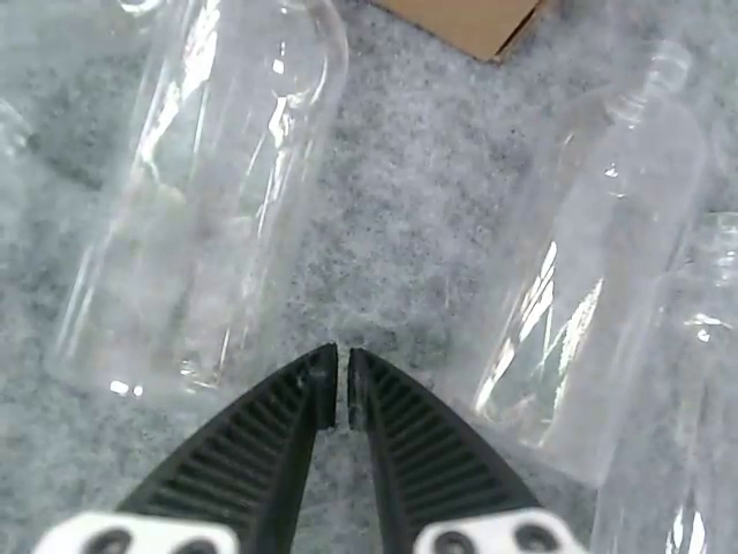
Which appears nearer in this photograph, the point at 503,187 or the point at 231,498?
the point at 231,498

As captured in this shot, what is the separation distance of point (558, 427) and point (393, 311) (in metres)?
0.062

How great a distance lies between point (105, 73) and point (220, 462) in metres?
0.119

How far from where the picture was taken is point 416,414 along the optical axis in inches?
4.19

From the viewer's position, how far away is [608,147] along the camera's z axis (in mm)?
172

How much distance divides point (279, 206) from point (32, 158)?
0.068 m

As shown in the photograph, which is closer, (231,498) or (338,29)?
(231,498)

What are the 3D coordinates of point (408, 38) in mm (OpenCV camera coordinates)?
(9, -75, 163)

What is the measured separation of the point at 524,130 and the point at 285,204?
80 millimetres

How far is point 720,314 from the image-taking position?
6.88 inches

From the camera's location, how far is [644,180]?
17.4 cm

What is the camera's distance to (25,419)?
0.137 metres

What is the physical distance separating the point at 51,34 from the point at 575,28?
161 millimetres

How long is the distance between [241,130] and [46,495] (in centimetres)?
11.2

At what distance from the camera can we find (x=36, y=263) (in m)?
0.142

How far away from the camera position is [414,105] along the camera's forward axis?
16.2 cm

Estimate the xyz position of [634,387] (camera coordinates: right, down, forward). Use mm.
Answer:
(82, 35, 168)

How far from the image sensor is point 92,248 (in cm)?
14.5

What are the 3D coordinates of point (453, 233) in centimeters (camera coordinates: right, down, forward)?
(2.3, -1.4, 16.2)

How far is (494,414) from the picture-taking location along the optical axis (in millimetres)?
151
